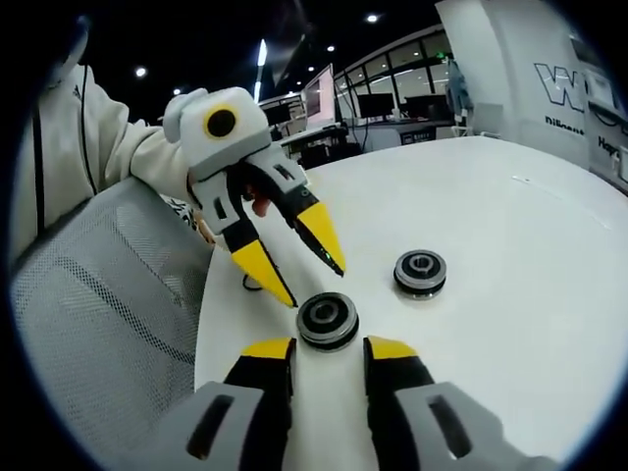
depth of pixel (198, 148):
0.125 m.
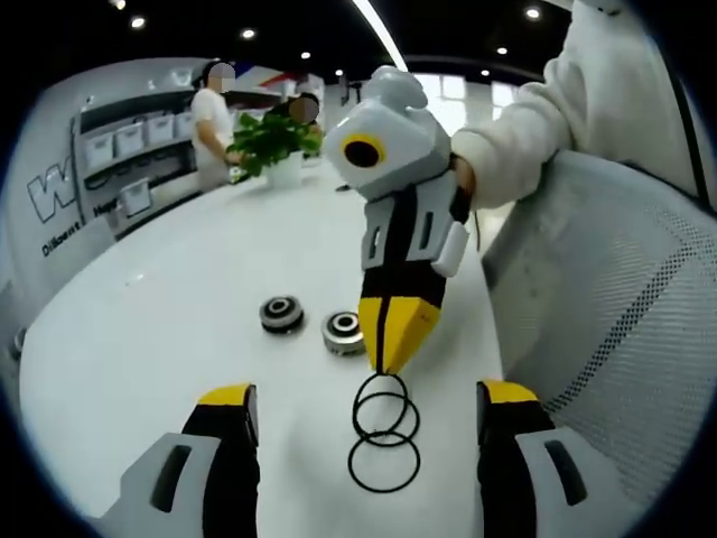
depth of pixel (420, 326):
0.130 m.
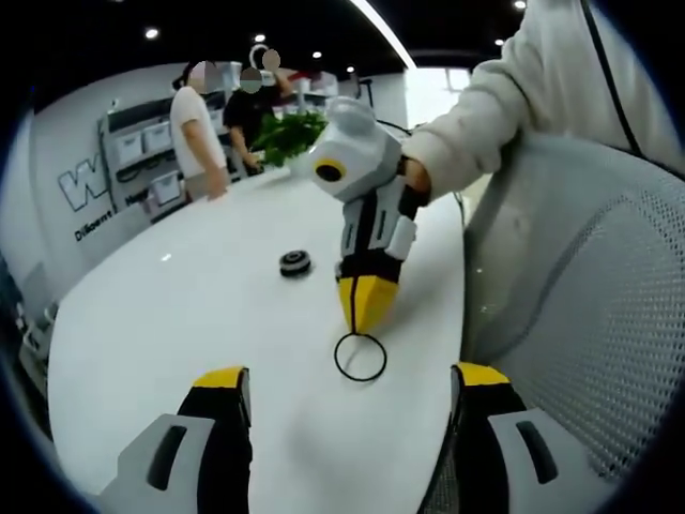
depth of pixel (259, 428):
0.123 m.
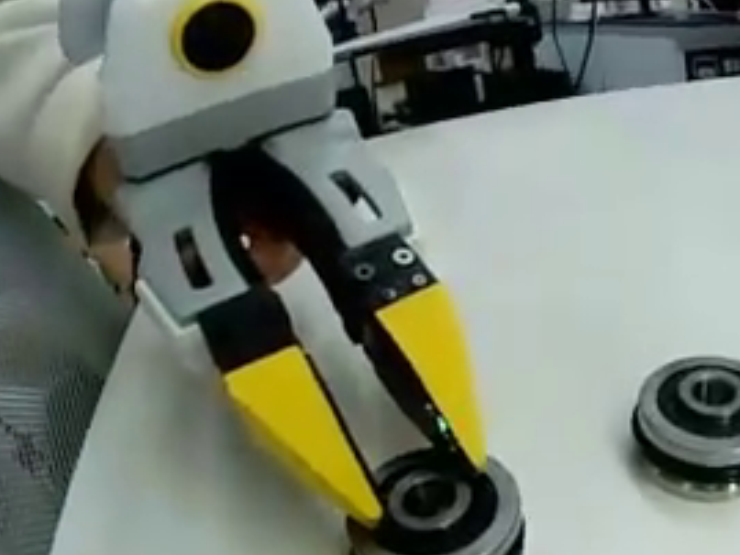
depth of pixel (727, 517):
0.115 m.
